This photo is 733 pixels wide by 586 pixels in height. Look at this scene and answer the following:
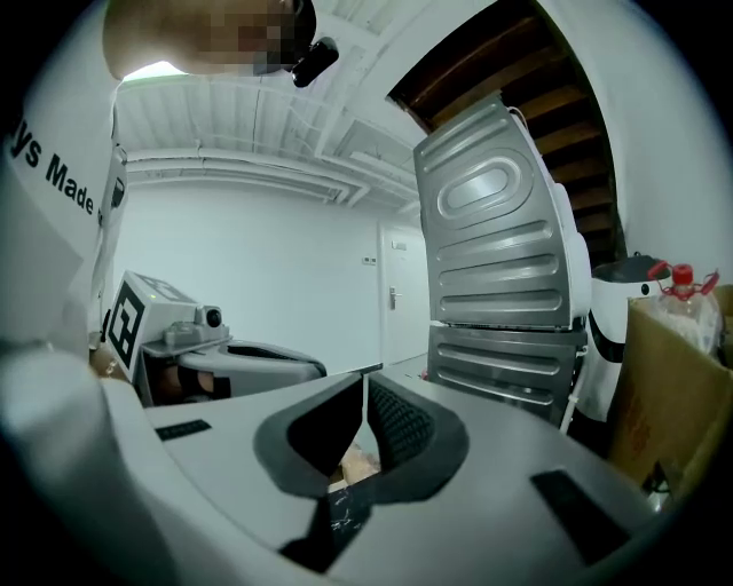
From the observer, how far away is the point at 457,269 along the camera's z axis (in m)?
0.566

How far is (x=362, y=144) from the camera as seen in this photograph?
1452 millimetres

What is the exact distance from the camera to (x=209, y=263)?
1.308m

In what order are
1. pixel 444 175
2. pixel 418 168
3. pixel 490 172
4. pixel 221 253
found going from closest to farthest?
pixel 490 172 → pixel 444 175 → pixel 418 168 → pixel 221 253

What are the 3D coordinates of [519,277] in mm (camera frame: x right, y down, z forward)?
(426, -38, 393)

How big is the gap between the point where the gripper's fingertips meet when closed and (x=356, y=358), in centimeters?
210.7

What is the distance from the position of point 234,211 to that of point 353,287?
157.6 centimetres

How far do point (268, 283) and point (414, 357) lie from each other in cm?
226.3

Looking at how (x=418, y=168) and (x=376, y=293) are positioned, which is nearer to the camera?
(x=418, y=168)

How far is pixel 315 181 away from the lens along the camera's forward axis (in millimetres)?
1603

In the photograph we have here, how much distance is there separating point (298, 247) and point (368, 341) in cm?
140.6

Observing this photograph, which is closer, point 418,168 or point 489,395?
point 489,395

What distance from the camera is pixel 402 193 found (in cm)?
208.7

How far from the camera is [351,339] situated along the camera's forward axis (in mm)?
2043

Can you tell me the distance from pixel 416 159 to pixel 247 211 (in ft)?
5.560

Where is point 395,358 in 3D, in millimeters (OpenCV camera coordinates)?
(413, 972, 2381)

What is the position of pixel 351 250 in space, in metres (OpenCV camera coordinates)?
(-0.198, -0.515, 2.125)

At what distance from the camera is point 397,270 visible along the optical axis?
8.225ft

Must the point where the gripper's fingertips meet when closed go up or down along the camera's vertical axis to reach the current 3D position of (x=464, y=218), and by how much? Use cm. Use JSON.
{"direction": "up", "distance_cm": 30.7}

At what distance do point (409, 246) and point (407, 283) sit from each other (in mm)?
594

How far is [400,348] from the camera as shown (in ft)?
8.010

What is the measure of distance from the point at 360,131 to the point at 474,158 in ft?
4.587

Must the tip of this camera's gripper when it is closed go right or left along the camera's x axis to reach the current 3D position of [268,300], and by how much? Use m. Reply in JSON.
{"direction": "left", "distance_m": 0.975}

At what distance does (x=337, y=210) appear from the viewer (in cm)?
205.1

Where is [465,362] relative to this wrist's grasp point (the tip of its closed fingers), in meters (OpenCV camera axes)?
(0.347, 0.193, 0.422)

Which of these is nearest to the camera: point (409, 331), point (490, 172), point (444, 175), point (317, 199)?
point (490, 172)

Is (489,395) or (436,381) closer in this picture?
(489,395)
